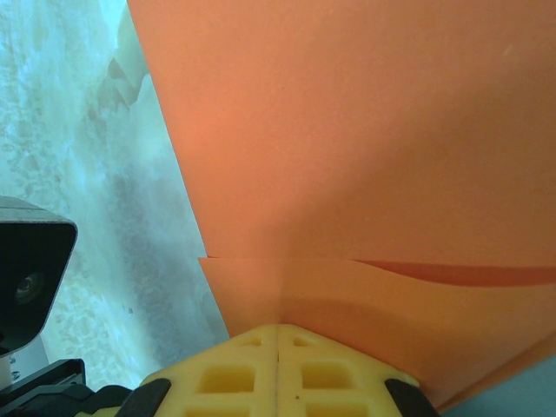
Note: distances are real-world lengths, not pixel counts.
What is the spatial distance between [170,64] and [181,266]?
0.069 metres

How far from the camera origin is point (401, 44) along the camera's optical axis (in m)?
0.056

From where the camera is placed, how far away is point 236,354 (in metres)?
0.072

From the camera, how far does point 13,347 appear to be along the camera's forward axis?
0.097 meters

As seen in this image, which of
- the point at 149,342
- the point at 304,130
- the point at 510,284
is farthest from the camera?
the point at 149,342

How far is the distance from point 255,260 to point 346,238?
0.103 feet

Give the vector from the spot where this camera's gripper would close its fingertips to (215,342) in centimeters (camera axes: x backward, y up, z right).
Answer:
(-2.9, -1.2, -2.3)

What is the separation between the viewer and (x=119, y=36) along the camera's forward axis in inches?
4.75

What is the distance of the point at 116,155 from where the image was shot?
0.478 feet

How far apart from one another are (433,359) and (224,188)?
6.6 cm

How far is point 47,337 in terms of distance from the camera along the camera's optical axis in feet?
1.448

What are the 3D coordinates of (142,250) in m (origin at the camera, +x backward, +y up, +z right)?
(-0.150, -0.017, -0.060)

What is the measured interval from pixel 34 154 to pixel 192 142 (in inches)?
8.76

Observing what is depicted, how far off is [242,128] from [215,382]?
5.9 cm

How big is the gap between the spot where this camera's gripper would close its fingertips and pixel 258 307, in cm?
1.1

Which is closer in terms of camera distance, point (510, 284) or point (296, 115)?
point (510, 284)

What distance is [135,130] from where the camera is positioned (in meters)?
0.128

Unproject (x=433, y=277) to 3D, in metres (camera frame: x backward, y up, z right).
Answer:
(-0.061, -0.012, 0.028)

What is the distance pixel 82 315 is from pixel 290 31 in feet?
0.913

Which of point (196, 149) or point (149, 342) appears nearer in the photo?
point (196, 149)

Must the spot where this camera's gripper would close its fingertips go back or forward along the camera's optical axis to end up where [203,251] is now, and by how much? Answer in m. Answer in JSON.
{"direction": "forward", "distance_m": 0.021}

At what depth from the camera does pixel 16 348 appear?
0.322 ft

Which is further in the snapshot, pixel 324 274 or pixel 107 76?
pixel 107 76

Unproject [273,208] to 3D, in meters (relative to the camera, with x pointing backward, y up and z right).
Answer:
(-0.086, 0.001, -0.001)

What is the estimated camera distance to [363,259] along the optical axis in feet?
0.230

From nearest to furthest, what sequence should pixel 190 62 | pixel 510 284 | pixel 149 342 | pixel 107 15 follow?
pixel 510 284 → pixel 190 62 → pixel 107 15 → pixel 149 342

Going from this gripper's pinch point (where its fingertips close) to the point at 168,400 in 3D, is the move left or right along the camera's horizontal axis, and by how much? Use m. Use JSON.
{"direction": "left", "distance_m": 0.019}
